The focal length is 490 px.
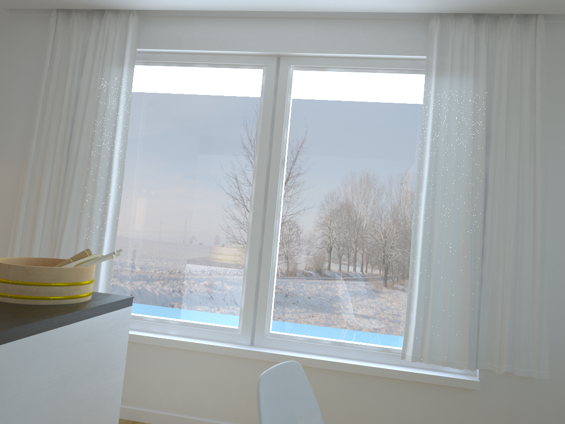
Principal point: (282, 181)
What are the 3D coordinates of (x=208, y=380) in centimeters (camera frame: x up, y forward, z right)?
(-126, 308, -47)

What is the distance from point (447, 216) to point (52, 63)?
286 cm

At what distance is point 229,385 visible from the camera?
306 cm

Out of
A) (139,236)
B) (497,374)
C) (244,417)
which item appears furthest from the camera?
(139,236)

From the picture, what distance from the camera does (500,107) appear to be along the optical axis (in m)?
2.91

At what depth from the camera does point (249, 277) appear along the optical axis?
3.17m

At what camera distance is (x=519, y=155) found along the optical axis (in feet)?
9.39

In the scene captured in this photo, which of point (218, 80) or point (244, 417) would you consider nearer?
point (244, 417)

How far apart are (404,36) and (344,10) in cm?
41

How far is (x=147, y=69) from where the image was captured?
349 cm

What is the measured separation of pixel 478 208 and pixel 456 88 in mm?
730

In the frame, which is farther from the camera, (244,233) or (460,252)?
(244,233)

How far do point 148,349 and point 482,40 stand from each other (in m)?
2.86

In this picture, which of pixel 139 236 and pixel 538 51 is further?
pixel 139 236

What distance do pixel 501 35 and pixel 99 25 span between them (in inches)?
105

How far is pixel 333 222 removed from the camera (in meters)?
3.16

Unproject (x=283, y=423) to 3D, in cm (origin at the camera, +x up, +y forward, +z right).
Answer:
(-71, 144, 0)

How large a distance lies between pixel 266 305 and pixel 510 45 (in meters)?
2.19

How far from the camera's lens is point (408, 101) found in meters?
3.16

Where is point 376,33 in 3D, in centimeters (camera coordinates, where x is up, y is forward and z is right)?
(95, 315, 60)

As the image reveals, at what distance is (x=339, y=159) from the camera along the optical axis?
3192 millimetres

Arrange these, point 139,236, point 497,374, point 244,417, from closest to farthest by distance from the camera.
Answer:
point 497,374 → point 244,417 → point 139,236

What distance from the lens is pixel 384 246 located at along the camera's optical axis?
308cm
